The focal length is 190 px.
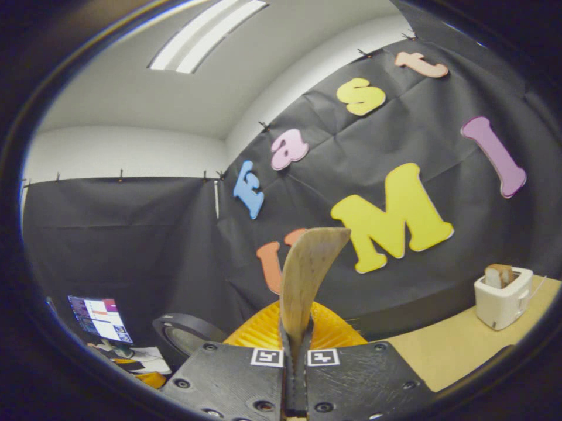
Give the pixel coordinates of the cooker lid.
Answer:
(184, 339)

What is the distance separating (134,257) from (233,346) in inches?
54.10

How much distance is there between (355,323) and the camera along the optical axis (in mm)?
592

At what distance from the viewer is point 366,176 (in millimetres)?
643

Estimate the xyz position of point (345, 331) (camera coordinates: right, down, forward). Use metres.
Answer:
(0.035, 0.075, 0.082)

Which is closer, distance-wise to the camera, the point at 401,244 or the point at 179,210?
the point at 401,244

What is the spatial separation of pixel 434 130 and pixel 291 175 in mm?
679

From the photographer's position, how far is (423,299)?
17.29 inches

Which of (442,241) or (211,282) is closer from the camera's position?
(442,241)

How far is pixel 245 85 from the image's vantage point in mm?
1696

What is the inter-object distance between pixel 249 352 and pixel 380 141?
75.9cm

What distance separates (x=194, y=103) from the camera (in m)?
1.718

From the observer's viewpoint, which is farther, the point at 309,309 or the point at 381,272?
the point at 381,272

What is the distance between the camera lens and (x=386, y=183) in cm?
58.9

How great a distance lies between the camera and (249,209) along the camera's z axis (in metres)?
1.124

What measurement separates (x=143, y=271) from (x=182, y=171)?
1.174 metres

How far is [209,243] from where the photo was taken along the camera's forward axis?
119.1cm

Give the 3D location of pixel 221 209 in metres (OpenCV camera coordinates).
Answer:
(-0.425, -0.019, 1.340)
